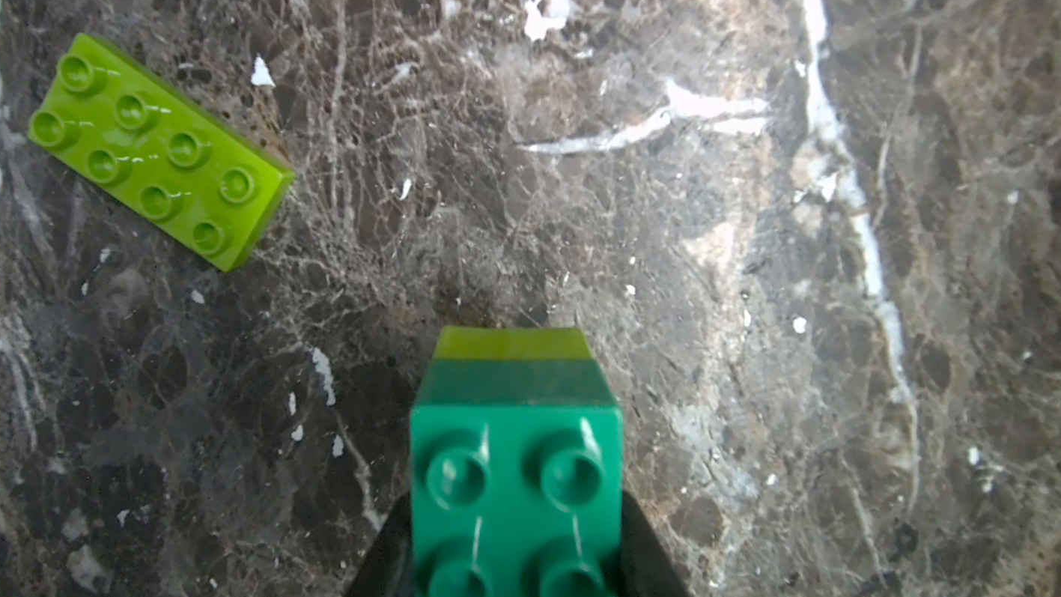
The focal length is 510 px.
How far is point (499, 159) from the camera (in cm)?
14.8
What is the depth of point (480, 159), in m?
0.148
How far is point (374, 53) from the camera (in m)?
0.144
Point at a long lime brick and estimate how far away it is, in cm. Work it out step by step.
Position in the image: (160, 150)
Edges: (123, 204), (192, 104)
Span in pixels = √((192 - 123)² + (204 - 104)²) = 121 px
Real span ≈ 3.3 cm
Depth = focal length · real span / span in pixels = 510 · 3.3 / 121 = 13.9 cm
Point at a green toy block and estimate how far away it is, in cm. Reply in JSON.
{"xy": [516, 492], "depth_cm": 6.9}
